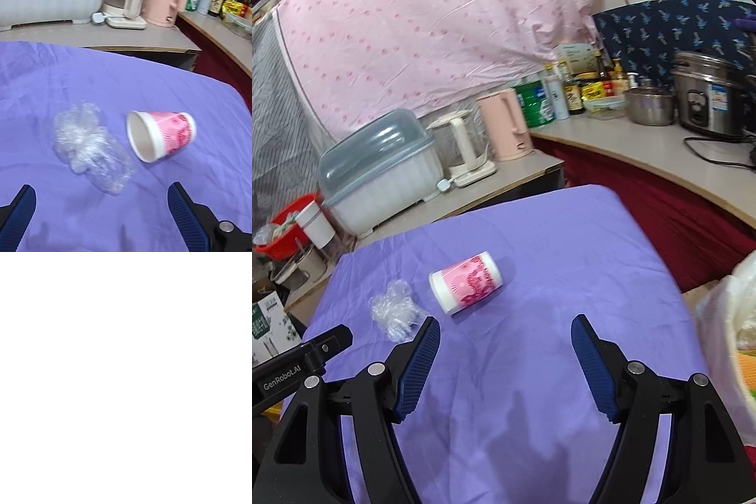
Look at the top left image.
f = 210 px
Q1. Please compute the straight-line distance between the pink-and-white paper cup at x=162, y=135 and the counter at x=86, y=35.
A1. 42.7 centimetres

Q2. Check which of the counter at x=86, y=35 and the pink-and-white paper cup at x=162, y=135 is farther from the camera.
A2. The counter, by depth.

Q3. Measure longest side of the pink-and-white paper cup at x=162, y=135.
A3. Roughly 9.7 centimetres at its longest.

